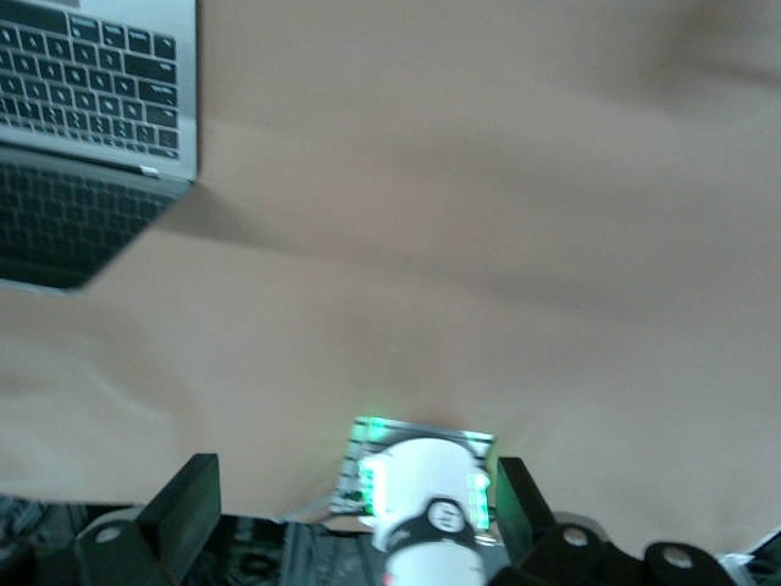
Pointing the fingers straight at the laptop seen at (99, 131) calls for a shift of 24.8 cm left and 17.5 cm up.
In the pointing direction, the distance still to close between the jaws and the laptop seen at (99, 131) is 27.5 cm.
